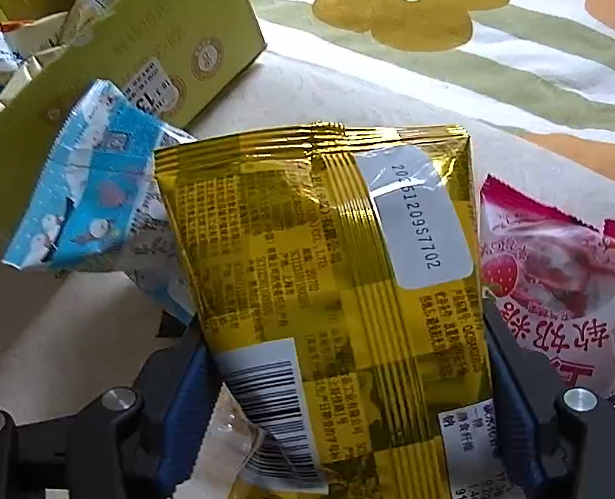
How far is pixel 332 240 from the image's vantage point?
99 mm

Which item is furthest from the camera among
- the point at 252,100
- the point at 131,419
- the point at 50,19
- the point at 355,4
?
the point at 355,4

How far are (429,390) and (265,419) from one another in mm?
33

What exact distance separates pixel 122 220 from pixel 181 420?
14.6 centimetres

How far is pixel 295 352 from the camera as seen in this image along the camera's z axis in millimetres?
90

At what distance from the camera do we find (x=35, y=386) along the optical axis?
0.269 meters

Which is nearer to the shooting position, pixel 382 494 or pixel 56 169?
pixel 382 494

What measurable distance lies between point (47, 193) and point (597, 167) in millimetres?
442

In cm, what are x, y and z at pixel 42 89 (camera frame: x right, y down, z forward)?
(-15.1, -8.4, 22.0)

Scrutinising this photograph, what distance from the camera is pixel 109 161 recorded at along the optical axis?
0.214m

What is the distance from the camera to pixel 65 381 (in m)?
0.265

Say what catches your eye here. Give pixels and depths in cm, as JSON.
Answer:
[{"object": "gold checked snack packet", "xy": [346, 318], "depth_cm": 9.2}, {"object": "yellow cardboard box", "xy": [185, 38], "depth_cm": 28.2}, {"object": "pink strawberry packet", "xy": [557, 281], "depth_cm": 19.0}, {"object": "blue-and-white snack bag", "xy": [88, 195], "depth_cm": 20.8}, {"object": "cream counter", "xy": [56, 356], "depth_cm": 27.6}]

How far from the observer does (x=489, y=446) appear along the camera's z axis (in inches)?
3.39

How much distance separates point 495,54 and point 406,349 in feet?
1.914

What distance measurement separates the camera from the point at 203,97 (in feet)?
1.062

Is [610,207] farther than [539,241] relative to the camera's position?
Yes

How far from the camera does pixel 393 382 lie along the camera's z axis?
88mm

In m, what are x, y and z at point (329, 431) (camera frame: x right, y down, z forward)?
(0.004, 0.036, 0.086)
